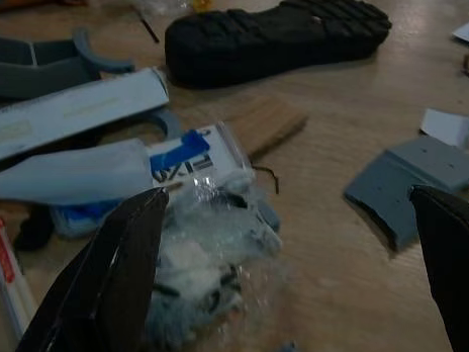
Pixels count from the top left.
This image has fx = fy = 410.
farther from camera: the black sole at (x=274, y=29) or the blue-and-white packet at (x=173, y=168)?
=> The farther one is the black sole.
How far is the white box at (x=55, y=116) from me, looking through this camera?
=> 0.255 metres or so.
